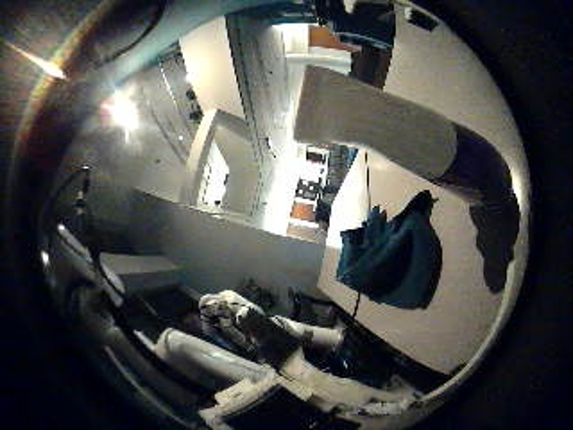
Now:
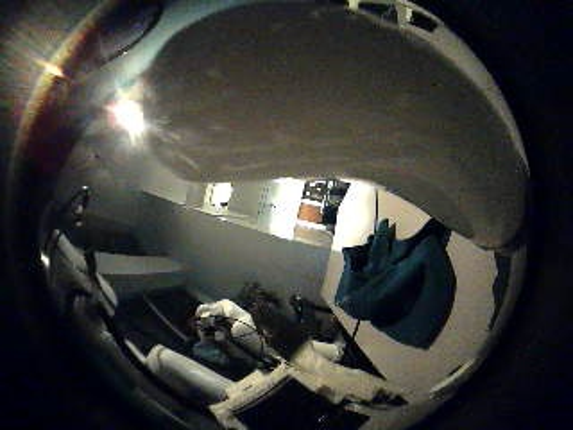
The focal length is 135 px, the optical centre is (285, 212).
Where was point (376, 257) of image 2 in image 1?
[371, 237]
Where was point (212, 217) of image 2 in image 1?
[207, 215]
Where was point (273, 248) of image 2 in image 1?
[268, 245]
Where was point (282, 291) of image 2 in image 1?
[278, 286]
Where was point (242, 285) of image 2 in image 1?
[239, 282]
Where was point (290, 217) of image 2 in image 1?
[284, 216]
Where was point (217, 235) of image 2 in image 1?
[212, 233]
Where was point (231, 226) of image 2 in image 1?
[226, 224]
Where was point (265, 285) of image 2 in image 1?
[262, 282]
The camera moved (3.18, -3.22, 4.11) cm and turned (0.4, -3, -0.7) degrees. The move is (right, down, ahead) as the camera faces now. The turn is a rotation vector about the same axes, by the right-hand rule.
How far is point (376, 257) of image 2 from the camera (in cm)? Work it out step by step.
In image 1: (371, 237)
Lens distortion: too large to triangulate
Depth ≈ 25.9 cm
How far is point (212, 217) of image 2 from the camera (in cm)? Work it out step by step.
In image 1: (207, 215)
Lens distortion: too large to triangulate
Depth ≈ 232.4 cm
